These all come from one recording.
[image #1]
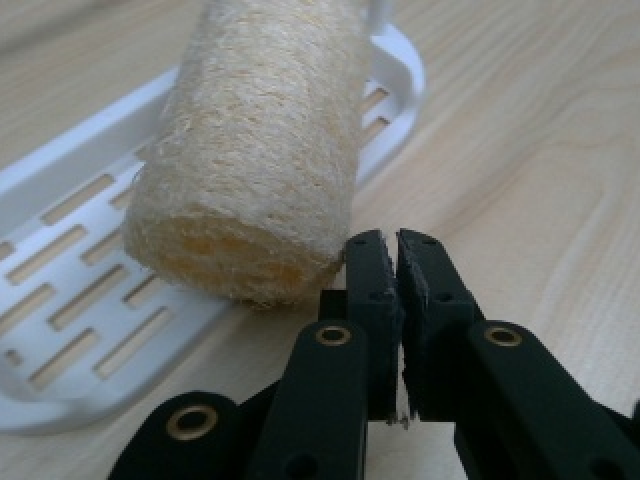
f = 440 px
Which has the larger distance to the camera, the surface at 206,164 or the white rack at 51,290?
The white rack at 51,290
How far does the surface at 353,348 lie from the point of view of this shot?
Approximately 66 mm
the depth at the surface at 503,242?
Approximately 136 mm
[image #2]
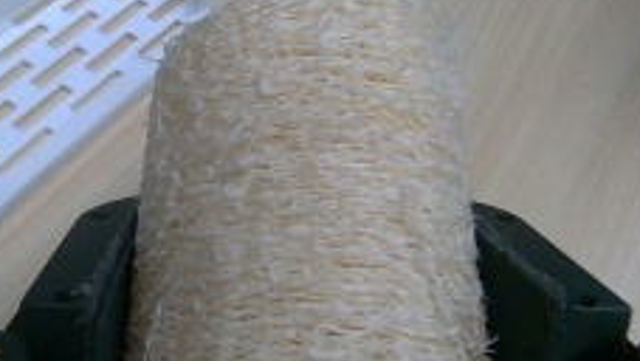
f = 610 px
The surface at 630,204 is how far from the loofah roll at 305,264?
Approximately 175 mm
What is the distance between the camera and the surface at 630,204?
Approximately 205 mm
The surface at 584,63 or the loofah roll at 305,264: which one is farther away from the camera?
The surface at 584,63
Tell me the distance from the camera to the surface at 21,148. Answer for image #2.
Approximately 176 mm
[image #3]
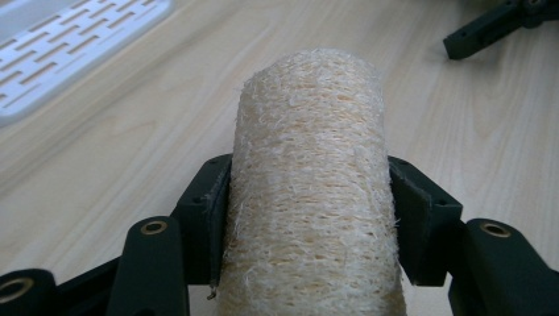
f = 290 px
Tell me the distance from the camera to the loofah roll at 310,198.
Approximately 58 mm
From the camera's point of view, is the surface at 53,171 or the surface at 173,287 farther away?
The surface at 53,171
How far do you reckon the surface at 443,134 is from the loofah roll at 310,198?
Approximately 148 mm
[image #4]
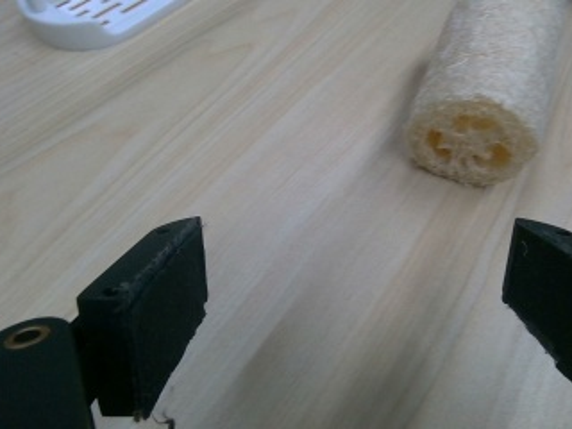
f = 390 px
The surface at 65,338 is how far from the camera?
Approximately 62 mm
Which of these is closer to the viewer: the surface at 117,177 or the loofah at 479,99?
The loofah at 479,99
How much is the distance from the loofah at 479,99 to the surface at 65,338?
Approximately 125 mm
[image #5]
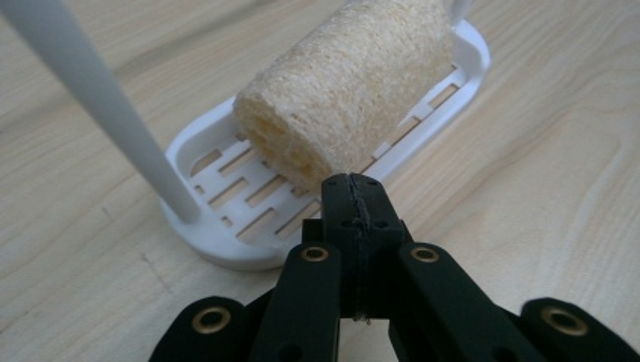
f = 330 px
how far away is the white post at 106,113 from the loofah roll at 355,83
Approximately 70 mm
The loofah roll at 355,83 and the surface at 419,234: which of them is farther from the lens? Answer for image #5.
The surface at 419,234
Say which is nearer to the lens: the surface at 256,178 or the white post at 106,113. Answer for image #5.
The white post at 106,113
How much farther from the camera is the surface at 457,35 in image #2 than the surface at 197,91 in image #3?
67 mm
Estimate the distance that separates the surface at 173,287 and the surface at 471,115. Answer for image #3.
Approximately 199 mm
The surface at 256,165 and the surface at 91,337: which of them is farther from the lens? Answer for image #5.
The surface at 256,165
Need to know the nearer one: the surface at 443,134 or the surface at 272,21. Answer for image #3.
The surface at 443,134
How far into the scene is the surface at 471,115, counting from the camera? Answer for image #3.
Approximately 181 mm
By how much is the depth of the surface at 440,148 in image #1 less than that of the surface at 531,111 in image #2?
71 mm
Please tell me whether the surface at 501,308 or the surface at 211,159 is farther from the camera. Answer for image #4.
The surface at 211,159
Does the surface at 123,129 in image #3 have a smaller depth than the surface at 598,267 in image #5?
No
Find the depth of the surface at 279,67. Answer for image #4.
Approximately 203 mm
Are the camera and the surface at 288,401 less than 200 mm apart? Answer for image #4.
Yes
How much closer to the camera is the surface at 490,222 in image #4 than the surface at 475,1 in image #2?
105 mm
